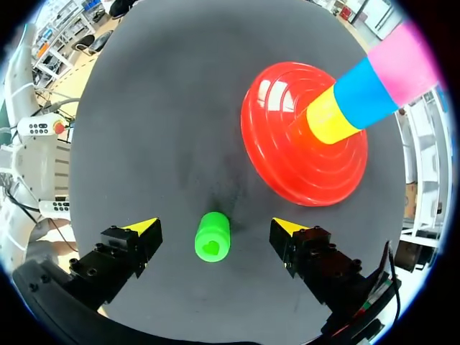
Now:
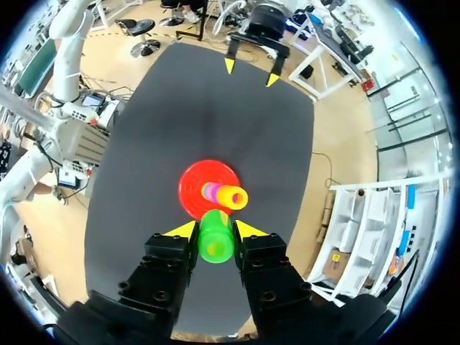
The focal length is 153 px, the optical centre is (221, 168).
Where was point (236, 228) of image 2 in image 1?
on the gripper
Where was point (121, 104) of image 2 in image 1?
hidden
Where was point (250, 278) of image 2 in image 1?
on the gripper
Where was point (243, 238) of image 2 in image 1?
on the gripper
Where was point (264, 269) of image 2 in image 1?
on the gripper
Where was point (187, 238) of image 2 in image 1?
on the gripper
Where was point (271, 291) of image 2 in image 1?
on the gripper
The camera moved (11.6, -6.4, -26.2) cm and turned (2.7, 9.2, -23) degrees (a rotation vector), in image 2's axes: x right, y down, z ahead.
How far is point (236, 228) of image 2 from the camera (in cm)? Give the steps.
Same point in image 1: it moves with the camera, so can't triangulate
Depth ≈ 10.5 cm
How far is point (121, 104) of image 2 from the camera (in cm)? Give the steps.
Same point in image 1: hidden, so can't triangulate
Depth ≈ 78.7 cm
